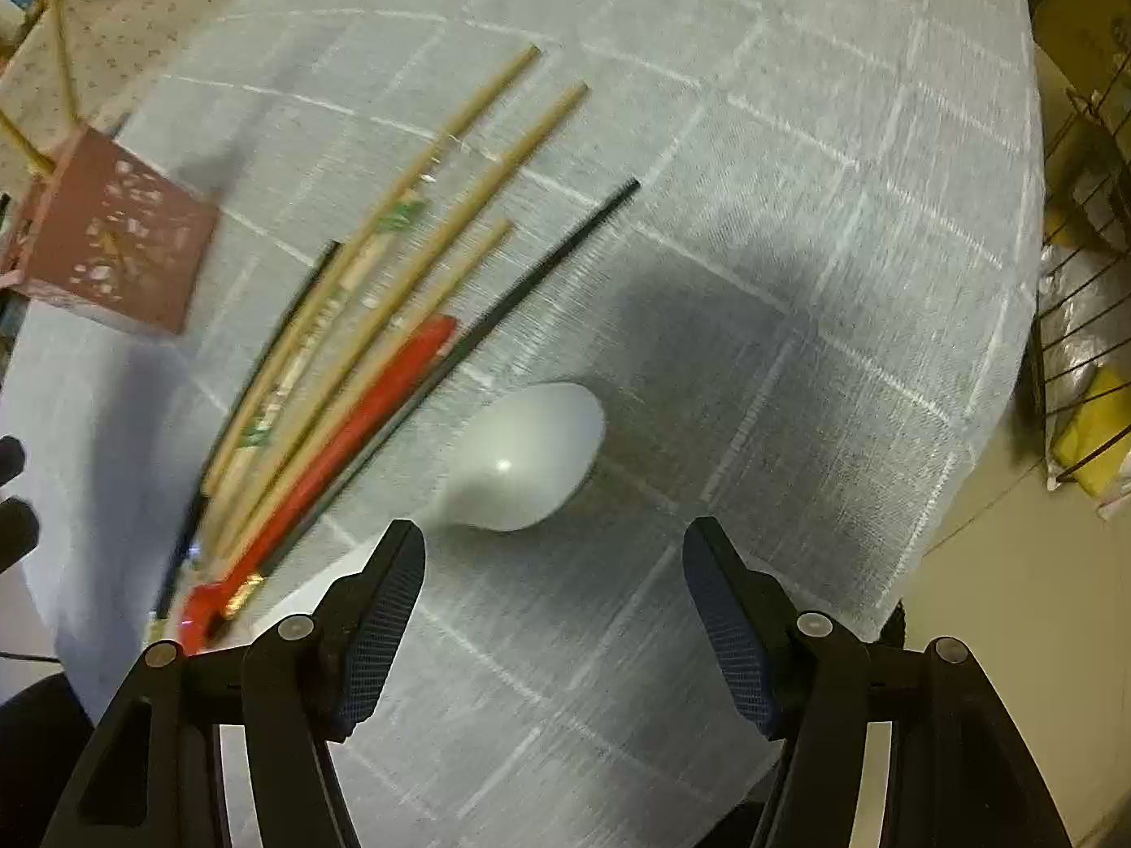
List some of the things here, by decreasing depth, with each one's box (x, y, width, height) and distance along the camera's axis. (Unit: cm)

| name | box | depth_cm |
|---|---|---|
| black chopstick | [146, 242, 195, 399] | 17.5 |
| red chopstick | [176, 314, 281, 339] | 14.8 |
| white spoon | [251, 383, 354, 255] | 13.8 |

